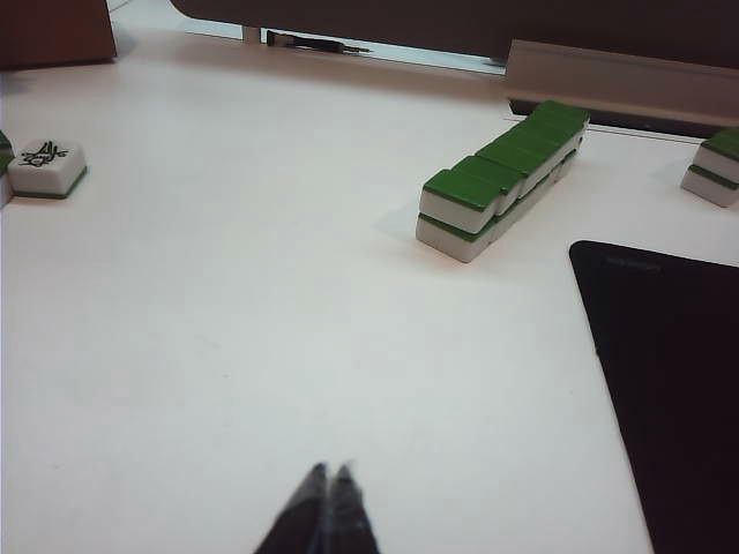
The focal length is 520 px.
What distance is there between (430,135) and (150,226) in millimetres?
282

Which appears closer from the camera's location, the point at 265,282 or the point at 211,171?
the point at 265,282

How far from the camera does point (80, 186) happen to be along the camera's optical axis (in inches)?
14.52

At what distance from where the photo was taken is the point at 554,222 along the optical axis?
1.337 feet

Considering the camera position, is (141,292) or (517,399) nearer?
(517,399)

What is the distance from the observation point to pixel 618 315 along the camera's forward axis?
32.0 cm

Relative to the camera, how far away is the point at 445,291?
32.5 cm

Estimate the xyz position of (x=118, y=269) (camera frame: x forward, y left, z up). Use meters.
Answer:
(0.305, 0.151, 0.005)

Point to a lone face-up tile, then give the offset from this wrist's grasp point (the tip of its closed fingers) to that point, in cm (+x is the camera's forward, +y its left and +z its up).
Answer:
(46, 167), offset (24.7, 20.6, 11.0)

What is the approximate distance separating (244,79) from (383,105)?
0.155 metres

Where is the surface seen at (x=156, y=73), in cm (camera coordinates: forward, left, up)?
(55.5, 23.4, 21.6)

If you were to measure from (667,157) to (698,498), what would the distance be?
0.409 meters

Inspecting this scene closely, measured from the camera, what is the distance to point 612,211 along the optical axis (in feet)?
1.419

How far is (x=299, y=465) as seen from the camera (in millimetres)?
222

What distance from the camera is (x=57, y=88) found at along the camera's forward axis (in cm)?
49.6

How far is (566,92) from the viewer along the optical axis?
0.648 m

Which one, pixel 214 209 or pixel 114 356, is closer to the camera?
pixel 114 356

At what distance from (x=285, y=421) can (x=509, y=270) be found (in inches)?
7.29
